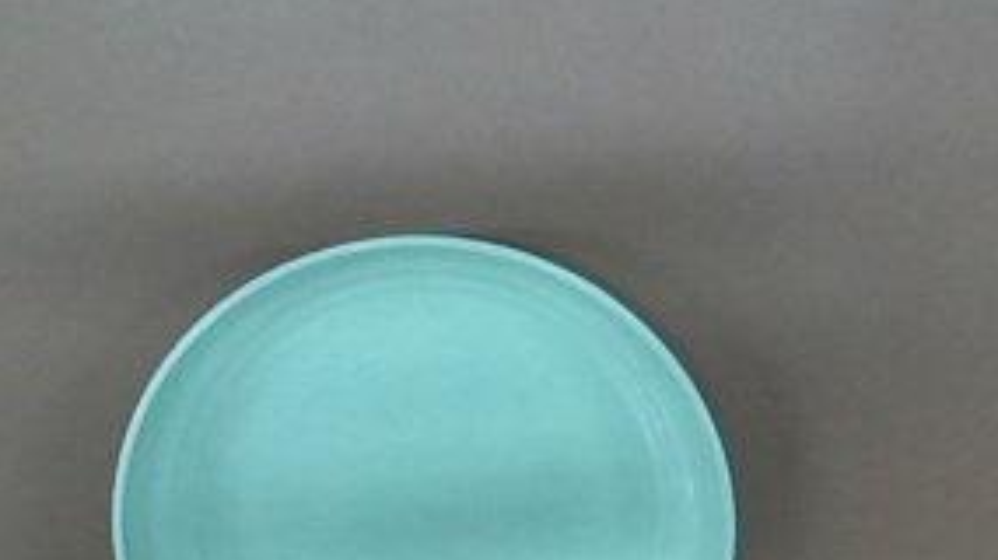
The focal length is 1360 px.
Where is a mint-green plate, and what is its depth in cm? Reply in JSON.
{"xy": [421, 481], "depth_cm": 45.2}
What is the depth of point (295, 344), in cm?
43.6
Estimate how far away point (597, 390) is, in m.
0.442
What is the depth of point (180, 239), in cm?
43.2
